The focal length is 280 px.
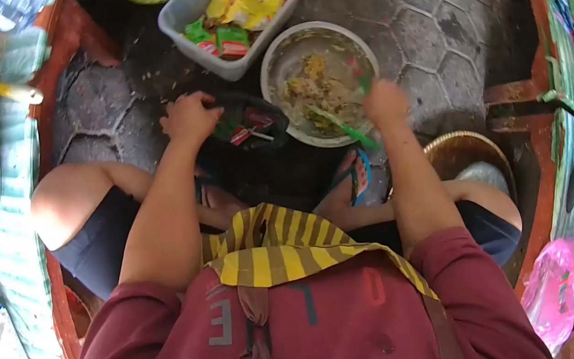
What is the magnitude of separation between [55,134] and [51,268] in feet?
1.344

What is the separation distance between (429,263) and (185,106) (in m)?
0.397

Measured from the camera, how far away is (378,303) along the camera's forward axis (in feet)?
0.703

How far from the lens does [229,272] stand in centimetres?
23.5

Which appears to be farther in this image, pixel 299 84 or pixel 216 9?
pixel 299 84

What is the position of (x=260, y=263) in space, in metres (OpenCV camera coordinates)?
(-0.024, 0.078, 0.253)

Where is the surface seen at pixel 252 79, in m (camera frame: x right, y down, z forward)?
(-0.076, -0.224, 0.605)

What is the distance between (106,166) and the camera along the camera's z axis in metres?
0.333

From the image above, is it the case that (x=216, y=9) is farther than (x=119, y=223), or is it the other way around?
(x=216, y=9)

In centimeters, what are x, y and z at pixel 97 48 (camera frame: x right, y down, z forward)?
(-42.3, -29.6, 47.9)

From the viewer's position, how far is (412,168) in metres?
0.373

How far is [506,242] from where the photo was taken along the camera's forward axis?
1.075 feet

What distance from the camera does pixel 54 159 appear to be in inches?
21.58

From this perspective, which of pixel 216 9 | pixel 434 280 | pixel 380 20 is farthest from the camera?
pixel 380 20

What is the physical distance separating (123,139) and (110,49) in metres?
0.234

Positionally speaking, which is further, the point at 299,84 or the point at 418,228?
the point at 299,84

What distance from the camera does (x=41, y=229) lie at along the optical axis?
0.264 m

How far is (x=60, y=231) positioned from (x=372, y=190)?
26.97 inches

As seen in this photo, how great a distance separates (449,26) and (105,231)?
3.405 feet

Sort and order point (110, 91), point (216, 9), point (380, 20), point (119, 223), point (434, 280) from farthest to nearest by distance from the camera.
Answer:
point (380, 20) → point (110, 91) → point (216, 9) → point (119, 223) → point (434, 280)

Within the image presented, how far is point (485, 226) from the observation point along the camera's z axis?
0.331m

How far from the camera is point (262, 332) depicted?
18.3cm

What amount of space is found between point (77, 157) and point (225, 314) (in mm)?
631
